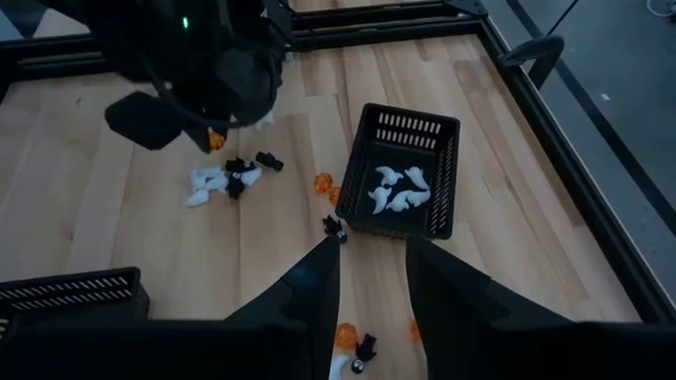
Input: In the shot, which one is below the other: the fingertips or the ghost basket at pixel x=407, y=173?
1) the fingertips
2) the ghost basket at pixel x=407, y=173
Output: 1)
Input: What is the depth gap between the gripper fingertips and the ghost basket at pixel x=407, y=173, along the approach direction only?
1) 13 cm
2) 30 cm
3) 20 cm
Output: 2)
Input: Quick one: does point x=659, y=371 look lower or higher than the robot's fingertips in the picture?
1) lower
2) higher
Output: 1)
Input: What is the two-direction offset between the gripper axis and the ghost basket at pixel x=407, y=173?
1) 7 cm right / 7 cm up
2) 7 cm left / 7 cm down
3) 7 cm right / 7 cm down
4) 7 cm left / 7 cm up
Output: 3)
